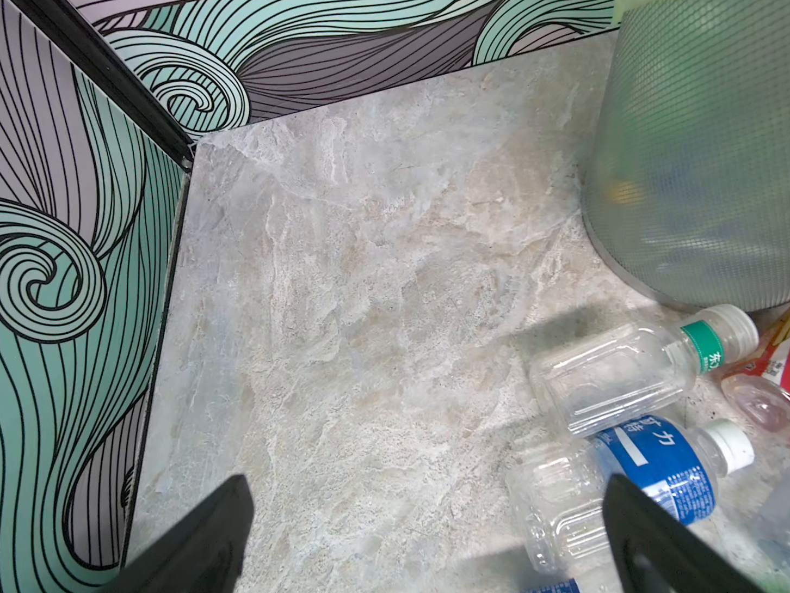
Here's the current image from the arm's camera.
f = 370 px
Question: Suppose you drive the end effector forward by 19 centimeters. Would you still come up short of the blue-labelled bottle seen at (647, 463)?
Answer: No.

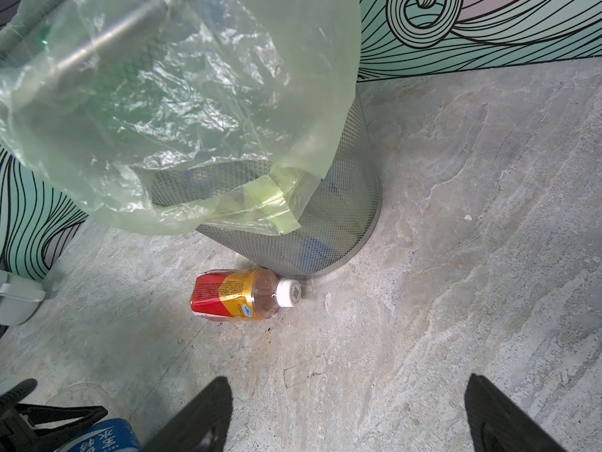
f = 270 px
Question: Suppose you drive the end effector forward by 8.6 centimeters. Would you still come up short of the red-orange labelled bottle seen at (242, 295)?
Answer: Yes.

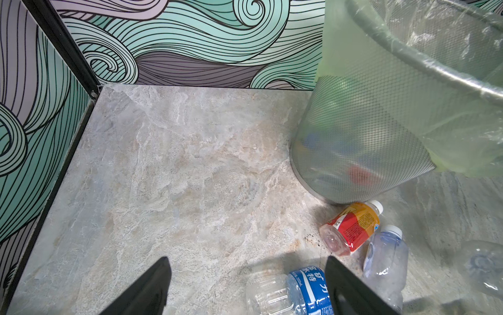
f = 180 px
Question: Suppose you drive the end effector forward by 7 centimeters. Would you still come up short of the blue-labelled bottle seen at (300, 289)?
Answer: Yes.

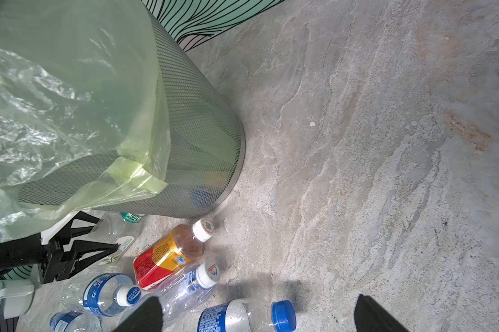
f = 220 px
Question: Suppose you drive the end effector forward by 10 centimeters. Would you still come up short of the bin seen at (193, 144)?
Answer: Yes.

